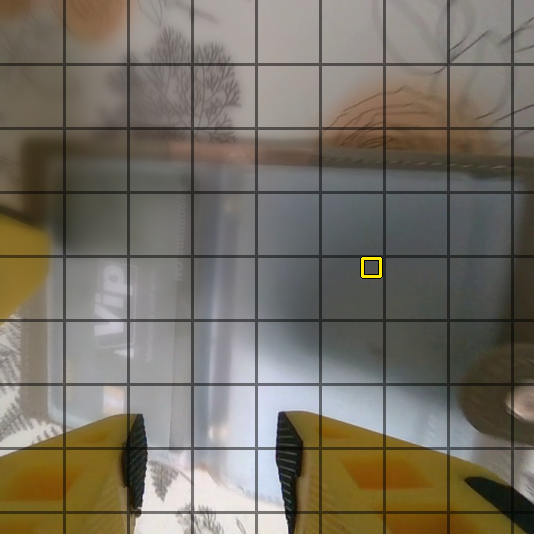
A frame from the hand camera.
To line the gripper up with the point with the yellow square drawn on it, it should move 4.1 cm to the right and 2.5 cm up.
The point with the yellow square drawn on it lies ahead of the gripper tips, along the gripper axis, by 3.0 cm.
